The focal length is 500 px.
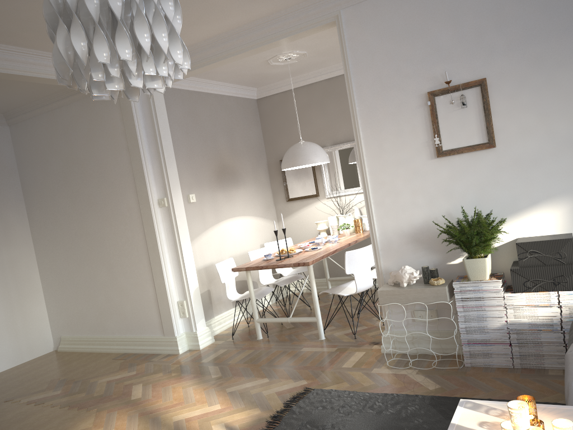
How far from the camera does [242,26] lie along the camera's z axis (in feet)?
13.3

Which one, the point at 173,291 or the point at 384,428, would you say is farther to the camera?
the point at 173,291

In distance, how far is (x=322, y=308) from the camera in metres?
5.69

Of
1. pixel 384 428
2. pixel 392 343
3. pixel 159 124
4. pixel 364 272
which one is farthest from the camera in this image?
pixel 159 124

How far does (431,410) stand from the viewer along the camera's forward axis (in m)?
2.88

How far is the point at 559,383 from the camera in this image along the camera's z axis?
293cm

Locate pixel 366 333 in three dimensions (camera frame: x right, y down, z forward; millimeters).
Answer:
(728, 1001, 4497)

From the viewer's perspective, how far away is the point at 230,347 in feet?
15.7

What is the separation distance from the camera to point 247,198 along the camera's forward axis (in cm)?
621

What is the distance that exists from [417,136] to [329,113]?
8.91ft

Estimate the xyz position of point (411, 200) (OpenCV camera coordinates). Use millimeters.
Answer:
(926, -165, 3691)

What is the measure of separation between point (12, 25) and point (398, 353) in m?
3.61

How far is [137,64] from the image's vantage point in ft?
4.20

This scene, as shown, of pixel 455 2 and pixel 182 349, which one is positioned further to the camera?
pixel 182 349

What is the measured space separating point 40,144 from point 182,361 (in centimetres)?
292

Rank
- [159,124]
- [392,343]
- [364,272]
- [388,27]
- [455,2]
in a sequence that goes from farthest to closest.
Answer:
[159,124]
[364,272]
[392,343]
[388,27]
[455,2]

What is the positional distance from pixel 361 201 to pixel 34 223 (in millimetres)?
3881

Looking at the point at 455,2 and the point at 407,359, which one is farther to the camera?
the point at 407,359

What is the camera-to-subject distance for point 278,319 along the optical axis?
4.75m

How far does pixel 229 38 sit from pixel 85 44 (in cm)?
320

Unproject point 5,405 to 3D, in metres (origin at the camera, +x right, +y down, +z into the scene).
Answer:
(-2.41, 1.56, 4.25)

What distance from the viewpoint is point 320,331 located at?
4534 mm

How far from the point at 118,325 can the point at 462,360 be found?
11.6 feet
